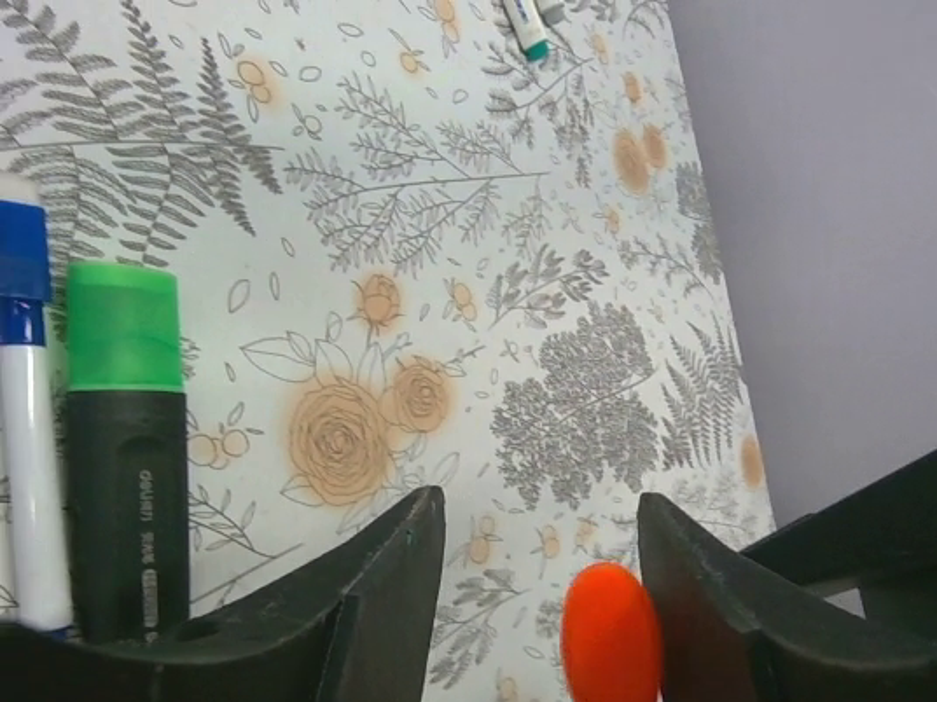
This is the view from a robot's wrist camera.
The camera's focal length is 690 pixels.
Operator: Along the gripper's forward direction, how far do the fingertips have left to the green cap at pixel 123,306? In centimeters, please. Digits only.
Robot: 4.9
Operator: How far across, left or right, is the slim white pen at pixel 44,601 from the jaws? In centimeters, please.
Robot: 11.5 to the left
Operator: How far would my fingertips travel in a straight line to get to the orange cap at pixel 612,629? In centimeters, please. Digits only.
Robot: 4.0
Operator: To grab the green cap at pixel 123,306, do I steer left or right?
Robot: left
